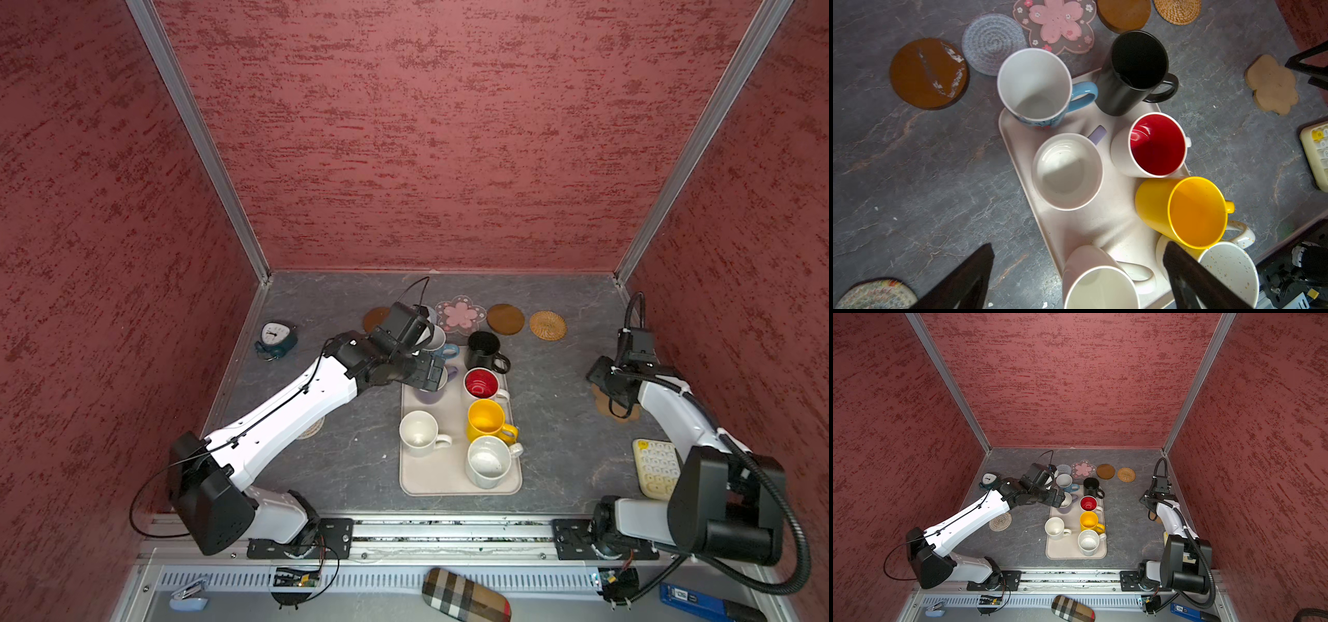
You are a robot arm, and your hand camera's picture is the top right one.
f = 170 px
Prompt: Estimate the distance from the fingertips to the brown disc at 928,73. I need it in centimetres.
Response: roughly 34.0 centimetres

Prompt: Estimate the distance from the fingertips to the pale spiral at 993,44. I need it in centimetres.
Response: roughly 33.6 centimetres

